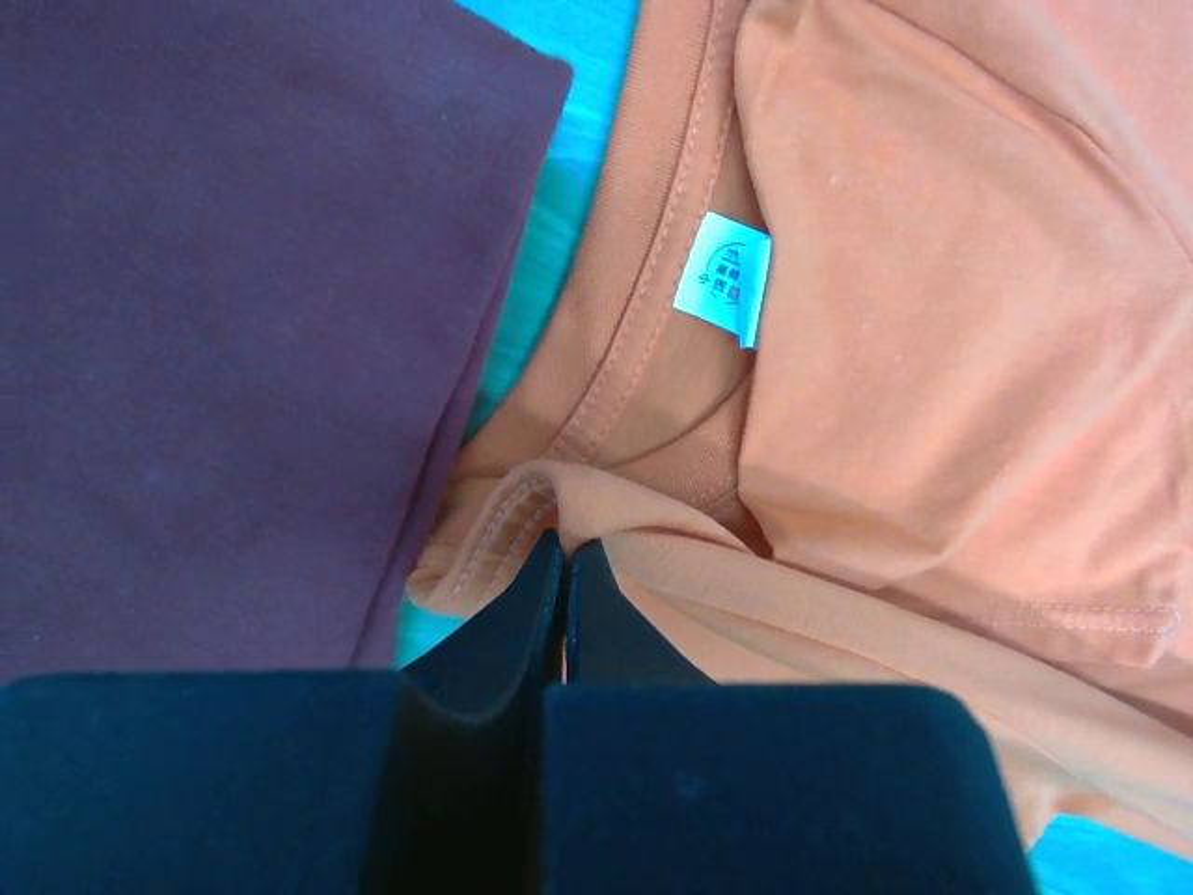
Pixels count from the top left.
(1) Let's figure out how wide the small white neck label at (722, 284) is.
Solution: I'd put it at 2.1 cm.
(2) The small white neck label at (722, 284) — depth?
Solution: Looks like 18.5 cm.
